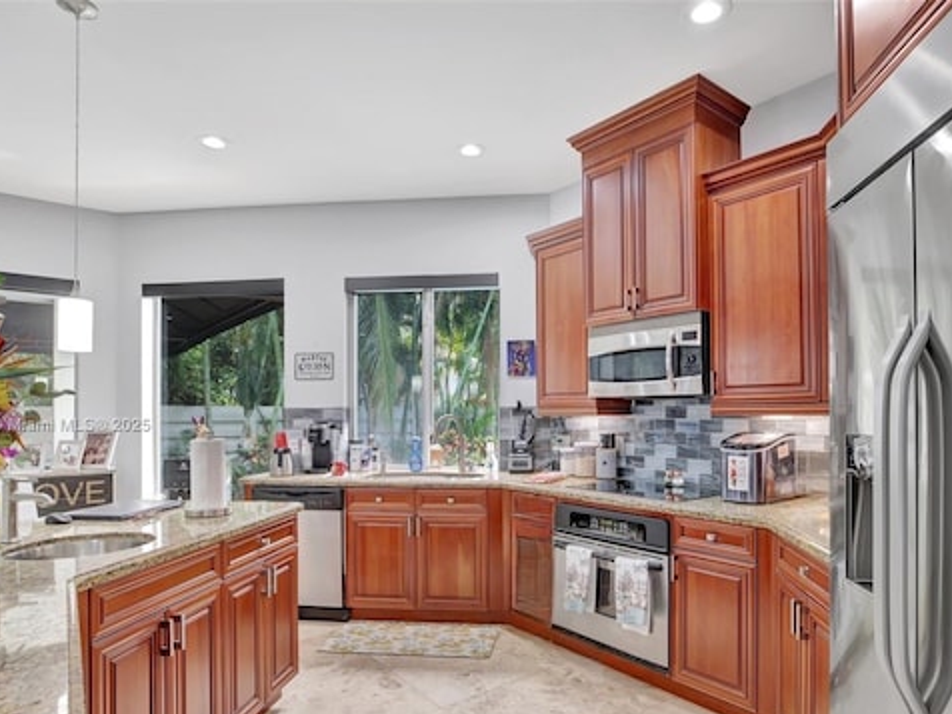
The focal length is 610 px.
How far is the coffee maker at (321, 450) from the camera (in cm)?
439.5
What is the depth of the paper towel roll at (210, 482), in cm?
238.1
